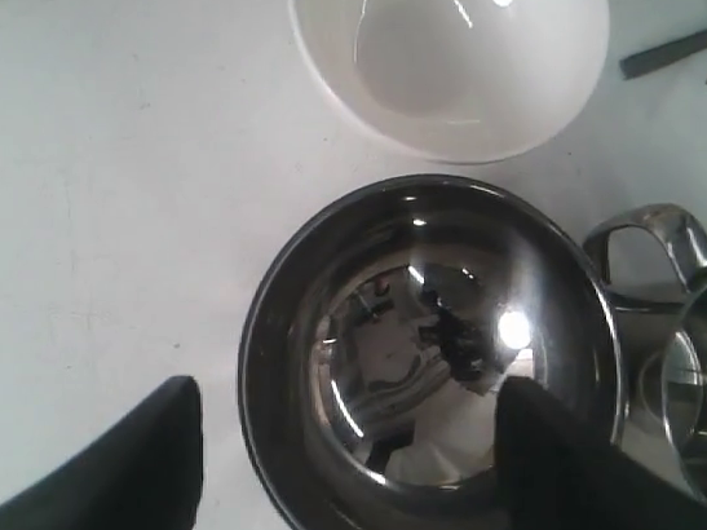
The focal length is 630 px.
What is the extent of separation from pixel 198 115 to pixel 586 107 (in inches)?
6.58

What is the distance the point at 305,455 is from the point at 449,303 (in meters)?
0.066

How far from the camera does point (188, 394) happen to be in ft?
0.348

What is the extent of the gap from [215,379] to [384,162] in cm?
10.8

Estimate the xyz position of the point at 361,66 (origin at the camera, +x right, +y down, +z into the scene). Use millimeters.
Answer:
(3, -82, 262)

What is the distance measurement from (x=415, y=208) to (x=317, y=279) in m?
0.038

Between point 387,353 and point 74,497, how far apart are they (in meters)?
0.133

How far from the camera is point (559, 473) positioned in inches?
3.58

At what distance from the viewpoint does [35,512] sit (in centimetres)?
7.4

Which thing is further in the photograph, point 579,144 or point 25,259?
point 579,144

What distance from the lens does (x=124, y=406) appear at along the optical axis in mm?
223

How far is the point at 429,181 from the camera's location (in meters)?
0.193

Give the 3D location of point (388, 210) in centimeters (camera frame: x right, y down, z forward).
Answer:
(1.1, -1.7, 19.3)

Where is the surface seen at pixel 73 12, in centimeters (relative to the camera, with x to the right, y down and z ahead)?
(-10.7, -9.6, 24.1)

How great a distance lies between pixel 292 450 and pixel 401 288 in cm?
5.9

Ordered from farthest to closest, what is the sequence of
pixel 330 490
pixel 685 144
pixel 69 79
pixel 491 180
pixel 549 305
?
1. pixel 685 144
2. pixel 491 180
3. pixel 69 79
4. pixel 549 305
5. pixel 330 490

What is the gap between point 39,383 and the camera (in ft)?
0.718

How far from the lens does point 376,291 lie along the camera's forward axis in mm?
202

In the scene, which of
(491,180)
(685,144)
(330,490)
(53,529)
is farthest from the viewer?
(685,144)

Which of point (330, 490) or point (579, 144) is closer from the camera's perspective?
point (330, 490)

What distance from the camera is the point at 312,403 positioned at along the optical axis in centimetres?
19.3

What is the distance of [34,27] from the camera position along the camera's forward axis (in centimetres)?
23.7

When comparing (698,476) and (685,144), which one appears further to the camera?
(685,144)
